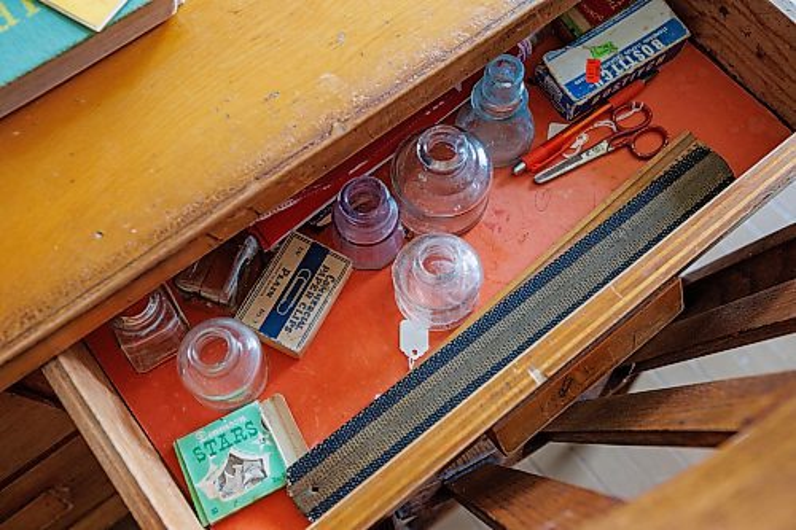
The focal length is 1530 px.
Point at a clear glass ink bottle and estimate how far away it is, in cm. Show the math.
Position in the image: (500, 112)
Edges: (499, 56), (502, 166)
Size in pixels = √((502 - 499)² + (166 - 56)²) = 110 px
True size ≈ 8.0 cm
Depth = focal length · true size / size in pixels = 1530 · 8.0 / 110 = 111.3 cm
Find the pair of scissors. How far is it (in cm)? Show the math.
Position in the image: (615, 140)
Edges: (534, 180), (659, 126)
Size in pixels = √((659 - 534)² + (180 - 126)²) = 136 px
True size ≈ 10.2 cm
Depth = focal length · true size / size in pixels = 1530 · 10.2 / 136 = 114.7 cm
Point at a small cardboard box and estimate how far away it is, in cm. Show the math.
Position in the image: (295, 293)
Edges: (263, 341), (325, 247)
Size in pixels = √((325 - 263)² + (341 - 247)²) = 113 px
True size ≈ 8.1 cm
Depth = focal length · true size / size in pixels = 1530 · 8.1 / 113 = 109.7 cm
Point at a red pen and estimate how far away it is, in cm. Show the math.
Position in the image: (575, 129)
Edges: (515, 174), (653, 74)
Size in pixels = √((653 - 515)² + (174 - 74)²) = 170 px
True size ≈ 12.7 cm
Depth = focal length · true size / size in pixels = 1530 · 12.7 / 170 = 114.3 cm
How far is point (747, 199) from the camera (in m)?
1.003
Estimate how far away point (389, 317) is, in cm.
110.1
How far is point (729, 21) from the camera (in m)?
1.121
